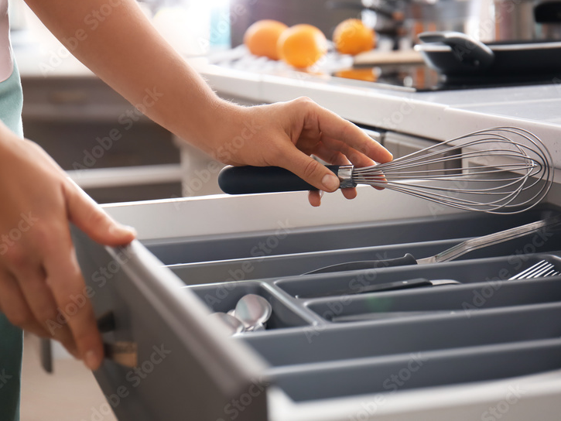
### i need the depth for the black frying pan at [509, 55]
Round it.
Approximately 146 cm.

### i need the depth for the orange fruit at [302, 45]
Round it.
Approximately 201 cm.

### i wonder if the orange fruit at [302, 45] is wider than 4 cm
Yes.

### Taking depth into account, what's the distance between the orange fruit at [302, 45] and the black frying pan at [509, 55]? Round it.
Approximately 61 cm.

